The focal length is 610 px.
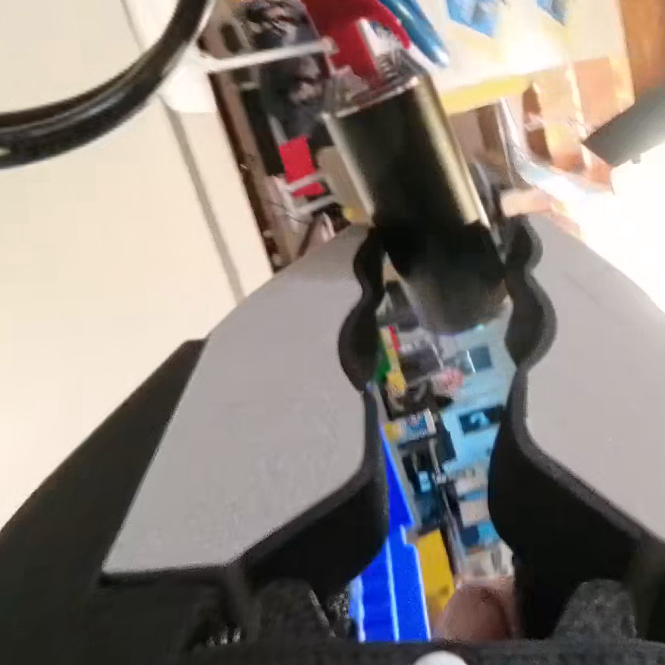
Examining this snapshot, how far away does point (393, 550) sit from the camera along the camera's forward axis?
0.563 metres

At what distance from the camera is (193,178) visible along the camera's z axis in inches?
22.26

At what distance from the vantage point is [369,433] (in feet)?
0.262

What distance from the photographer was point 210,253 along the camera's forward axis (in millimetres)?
554

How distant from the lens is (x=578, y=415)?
7.7 centimetres

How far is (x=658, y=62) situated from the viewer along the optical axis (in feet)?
13.474

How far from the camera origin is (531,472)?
0.071 metres

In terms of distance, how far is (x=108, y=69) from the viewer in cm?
43.8

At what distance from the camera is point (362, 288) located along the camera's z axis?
0.105 meters
